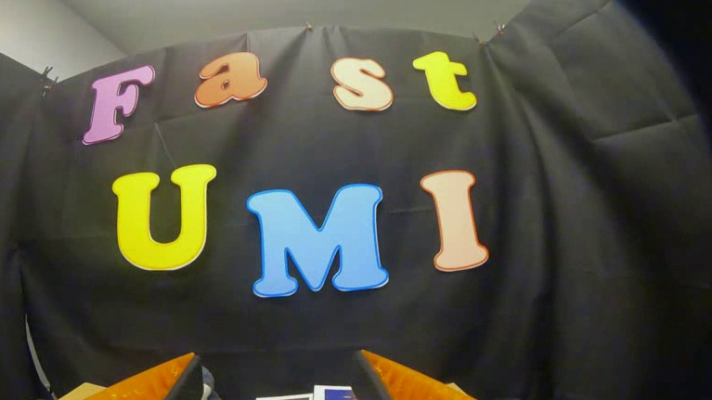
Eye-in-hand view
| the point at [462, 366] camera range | 76.8 cm |
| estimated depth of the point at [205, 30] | 188.1 cm |
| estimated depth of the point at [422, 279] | 80.2 cm |
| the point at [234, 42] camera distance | 95.0 cm |
